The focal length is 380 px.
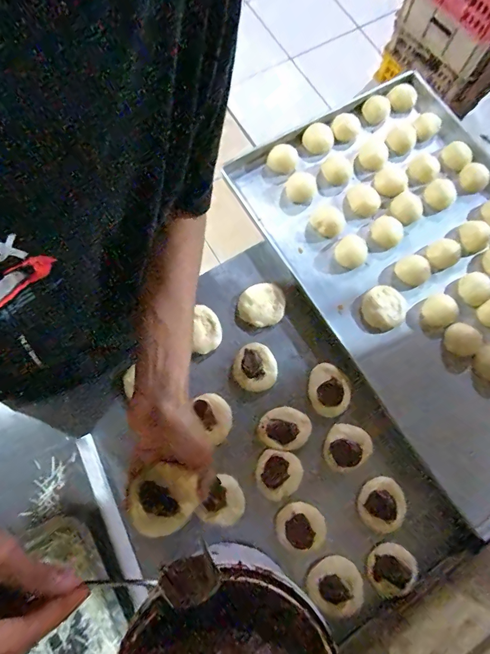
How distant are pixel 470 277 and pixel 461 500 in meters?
0.359

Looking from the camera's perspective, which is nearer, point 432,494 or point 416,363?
point 432,494

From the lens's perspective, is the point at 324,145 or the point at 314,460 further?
the point at 324,145

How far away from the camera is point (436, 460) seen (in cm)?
56.7

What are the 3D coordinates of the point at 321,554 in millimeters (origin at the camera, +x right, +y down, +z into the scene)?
(109, 323, 538)

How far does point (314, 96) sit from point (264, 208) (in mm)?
1531

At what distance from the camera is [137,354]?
36.7 cm

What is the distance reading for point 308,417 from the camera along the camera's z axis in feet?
1.896

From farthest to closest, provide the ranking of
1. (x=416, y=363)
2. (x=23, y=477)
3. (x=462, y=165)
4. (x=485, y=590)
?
(x=462, y=165)
(x=416, y=363)
(x=23, y=477)
(x=485, y=590)

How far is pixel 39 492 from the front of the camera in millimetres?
545

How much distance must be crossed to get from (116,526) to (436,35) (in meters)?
1.956

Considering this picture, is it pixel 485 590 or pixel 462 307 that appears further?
pixel 462 307

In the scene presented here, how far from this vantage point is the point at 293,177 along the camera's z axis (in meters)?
0.691

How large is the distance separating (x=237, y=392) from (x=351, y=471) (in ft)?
0.672

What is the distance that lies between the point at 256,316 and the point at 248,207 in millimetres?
201

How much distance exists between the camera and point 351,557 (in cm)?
53.8

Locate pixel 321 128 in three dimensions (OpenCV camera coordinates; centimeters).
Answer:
(14.2, -36.8, 70.1)

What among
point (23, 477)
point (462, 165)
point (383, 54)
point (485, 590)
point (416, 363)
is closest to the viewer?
point (485, 590)

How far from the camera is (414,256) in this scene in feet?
2.105

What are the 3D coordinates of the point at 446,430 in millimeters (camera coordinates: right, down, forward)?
(313, 161, 586)

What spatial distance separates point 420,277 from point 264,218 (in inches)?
11.11

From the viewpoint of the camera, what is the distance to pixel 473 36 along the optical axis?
138.9 cm

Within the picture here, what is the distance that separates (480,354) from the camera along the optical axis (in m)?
0.631
